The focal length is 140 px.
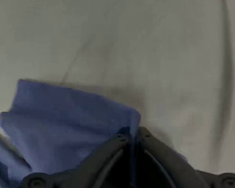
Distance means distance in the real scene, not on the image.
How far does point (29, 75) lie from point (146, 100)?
15.8 centimetres

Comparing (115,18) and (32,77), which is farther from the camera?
(115,18)

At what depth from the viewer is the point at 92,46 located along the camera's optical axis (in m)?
0.17

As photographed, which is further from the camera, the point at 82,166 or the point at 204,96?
the point at 204,96

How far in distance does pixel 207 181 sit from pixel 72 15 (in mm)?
260

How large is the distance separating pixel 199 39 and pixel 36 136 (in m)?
0.26

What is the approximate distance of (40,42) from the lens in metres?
0.18

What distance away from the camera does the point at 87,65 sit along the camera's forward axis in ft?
0.54

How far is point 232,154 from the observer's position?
12.0cm

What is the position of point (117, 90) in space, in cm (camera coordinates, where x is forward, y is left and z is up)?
(15.3, 0.0, 0.4)

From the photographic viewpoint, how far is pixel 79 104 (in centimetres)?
14.7

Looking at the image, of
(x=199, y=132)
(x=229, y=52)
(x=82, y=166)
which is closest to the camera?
(x=82, y=166)

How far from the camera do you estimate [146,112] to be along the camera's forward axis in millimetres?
144

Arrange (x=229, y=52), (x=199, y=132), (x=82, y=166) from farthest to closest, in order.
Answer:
(x=229, y=52)
(x=199, y=132)
(x=82, y=166)

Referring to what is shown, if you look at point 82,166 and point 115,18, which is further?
point 115,18

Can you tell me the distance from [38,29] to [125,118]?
0.20m

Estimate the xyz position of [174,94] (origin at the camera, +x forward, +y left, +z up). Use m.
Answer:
(0.148, -0.065, -0.002)

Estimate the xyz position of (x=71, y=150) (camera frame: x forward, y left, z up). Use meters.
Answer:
(0.137, 0.050, -0.061)

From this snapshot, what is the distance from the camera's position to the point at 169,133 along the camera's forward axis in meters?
0.14

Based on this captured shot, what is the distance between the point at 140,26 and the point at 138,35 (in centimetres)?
1.9

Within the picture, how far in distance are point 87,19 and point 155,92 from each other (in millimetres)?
152

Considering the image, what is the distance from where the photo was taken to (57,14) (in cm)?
20.1

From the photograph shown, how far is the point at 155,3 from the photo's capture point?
199mm
